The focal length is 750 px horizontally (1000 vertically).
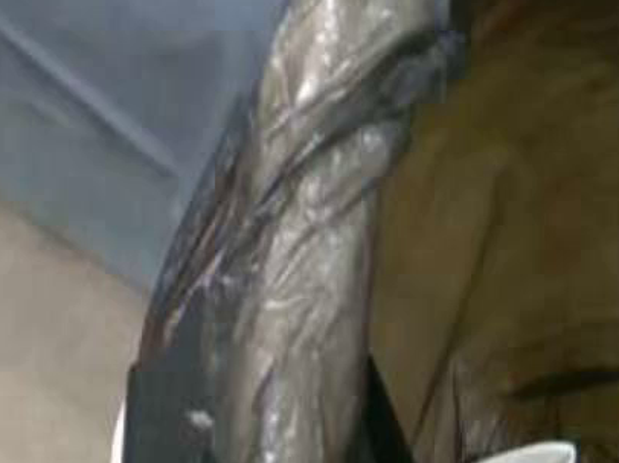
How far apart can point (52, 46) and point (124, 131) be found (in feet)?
0.262

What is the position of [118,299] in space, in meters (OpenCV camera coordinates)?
(-0.201, 0.053, 0.779)

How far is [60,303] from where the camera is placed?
762mm

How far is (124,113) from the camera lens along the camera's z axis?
1.982 feet

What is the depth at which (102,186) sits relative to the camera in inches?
29.28

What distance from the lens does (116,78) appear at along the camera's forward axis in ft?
1.947

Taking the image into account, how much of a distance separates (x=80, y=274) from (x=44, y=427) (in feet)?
0.550

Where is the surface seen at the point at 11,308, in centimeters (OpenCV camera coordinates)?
(-31.0, 5.9, 74.9)

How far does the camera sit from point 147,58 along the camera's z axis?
578 millimetres

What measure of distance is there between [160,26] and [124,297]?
0.931 feet

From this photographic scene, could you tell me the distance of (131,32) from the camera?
22.60 inches

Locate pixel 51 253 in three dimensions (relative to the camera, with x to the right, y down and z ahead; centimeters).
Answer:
(-28.6, 1.7, 80.9)

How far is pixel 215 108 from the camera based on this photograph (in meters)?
0.562

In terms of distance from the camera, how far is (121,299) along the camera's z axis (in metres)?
0.779

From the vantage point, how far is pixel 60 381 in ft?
2.287
